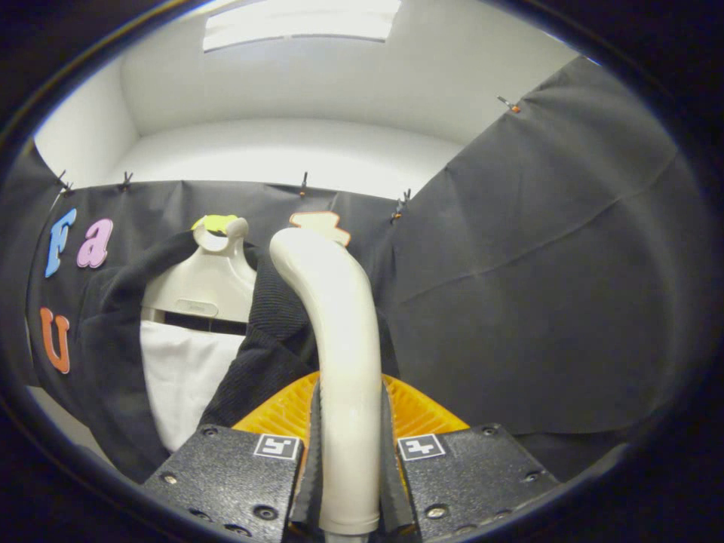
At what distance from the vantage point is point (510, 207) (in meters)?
0.360

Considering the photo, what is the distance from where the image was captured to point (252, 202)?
744 millimetres

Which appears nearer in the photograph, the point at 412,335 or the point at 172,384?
the point at 172,384

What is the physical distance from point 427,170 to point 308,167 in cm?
67.4

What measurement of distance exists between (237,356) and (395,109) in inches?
64.56

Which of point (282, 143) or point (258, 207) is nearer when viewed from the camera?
point (258, 207)

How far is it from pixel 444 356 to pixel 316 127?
57.90 inches

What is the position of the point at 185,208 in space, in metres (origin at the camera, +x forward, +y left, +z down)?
(0.638, 0.597, -0.250)

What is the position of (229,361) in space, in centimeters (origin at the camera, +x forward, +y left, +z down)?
(17.6, 11.6, 9.1)

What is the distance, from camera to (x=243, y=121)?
43.59 inches

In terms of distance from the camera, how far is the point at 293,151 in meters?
1.070

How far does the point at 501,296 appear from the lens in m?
0.365

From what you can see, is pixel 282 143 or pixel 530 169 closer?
pixel 530 169

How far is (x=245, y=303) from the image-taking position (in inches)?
8.83

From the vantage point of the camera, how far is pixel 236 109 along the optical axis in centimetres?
104.6

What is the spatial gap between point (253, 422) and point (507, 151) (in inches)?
21.15

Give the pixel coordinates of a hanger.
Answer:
(206, 283)

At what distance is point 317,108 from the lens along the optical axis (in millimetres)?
1160

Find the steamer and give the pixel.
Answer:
[338, 354]
